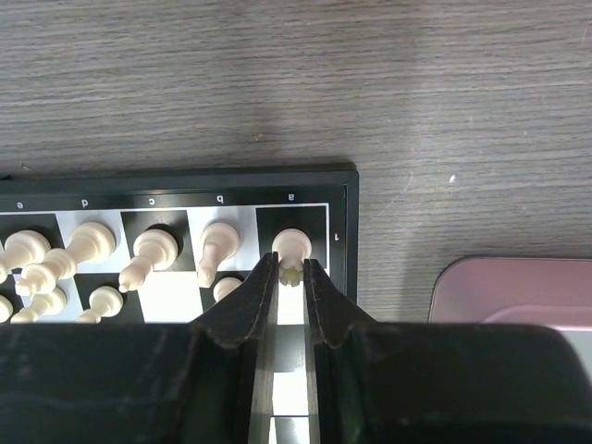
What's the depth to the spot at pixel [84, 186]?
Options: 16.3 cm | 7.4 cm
16.3 cm

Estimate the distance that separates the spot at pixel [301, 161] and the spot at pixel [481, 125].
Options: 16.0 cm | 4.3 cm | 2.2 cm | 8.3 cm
8.3 cm

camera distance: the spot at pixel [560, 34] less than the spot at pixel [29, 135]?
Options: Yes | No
Yes

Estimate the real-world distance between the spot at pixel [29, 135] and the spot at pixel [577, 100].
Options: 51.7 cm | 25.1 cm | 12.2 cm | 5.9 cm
25.1 cm

